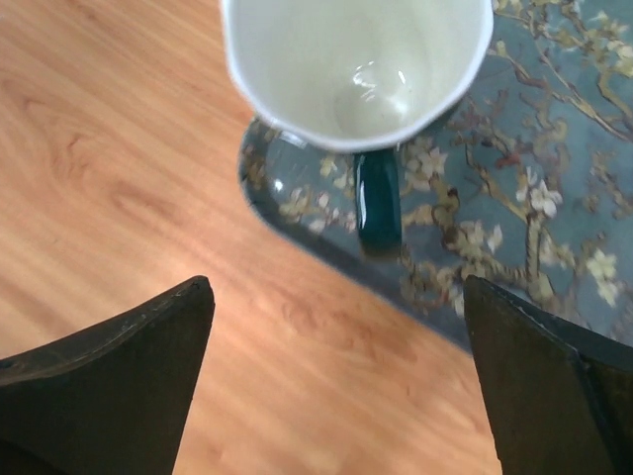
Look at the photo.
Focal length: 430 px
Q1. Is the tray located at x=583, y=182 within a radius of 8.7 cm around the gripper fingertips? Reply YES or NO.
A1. NO

